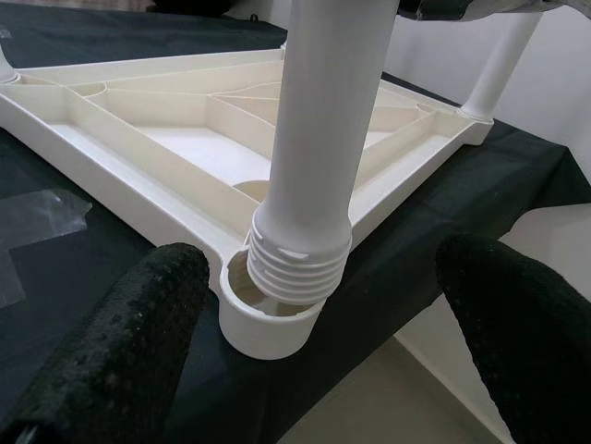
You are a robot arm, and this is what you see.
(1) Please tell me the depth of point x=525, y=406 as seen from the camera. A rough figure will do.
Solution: 7 cm
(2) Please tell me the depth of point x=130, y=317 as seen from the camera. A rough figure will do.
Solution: 6 cm
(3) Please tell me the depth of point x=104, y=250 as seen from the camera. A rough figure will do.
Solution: 22 cm
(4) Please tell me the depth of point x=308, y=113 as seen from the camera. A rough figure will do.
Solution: 12 cm
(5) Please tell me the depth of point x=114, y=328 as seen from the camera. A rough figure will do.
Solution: 6 cm
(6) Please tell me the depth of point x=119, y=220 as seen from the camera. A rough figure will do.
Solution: 24 cm
